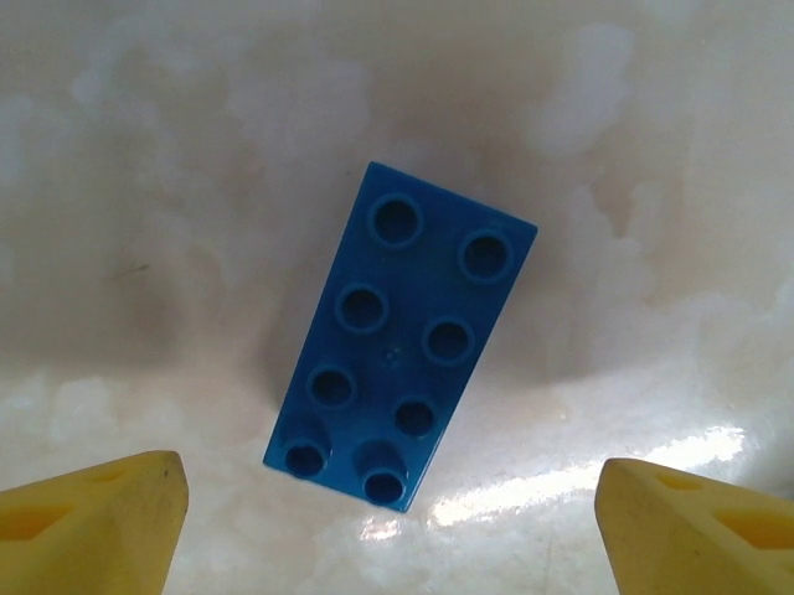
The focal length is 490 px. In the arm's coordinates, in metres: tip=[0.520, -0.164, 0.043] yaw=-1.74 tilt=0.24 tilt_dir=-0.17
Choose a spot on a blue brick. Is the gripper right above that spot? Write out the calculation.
Blue brick: at (428, 260)
Where the gripper would land: (393, 476)
Gap right in the picture ~ 0.006 m
Gap up in the picture ~ 0.043 m
Picture right, in the arm's axes = (cos(yaw), sin(yaw)) = (cos(-1.74), sin(-1.74)) = (-0.168, -0.986)
Picture up, in the arm's axes = (-sin(yaw), cos(yaw)) = (0.986, -0.168)
Move = gap right * picture right + gap up * picture up = 0.006 * (-0.168, -0.986) + 0.043 * (0.986, -0.168) = (0.041, -0.013) m
New position = tip + move = (0.520, -0.164) + (0.041, -0.013) = (0.561, -0.177) m
Distance to move = sqrt(0.041**2 + (-0.013)**2) = 0.043 m
Lined up (within 0.02 m)? 0.043 >= 0.02, so no
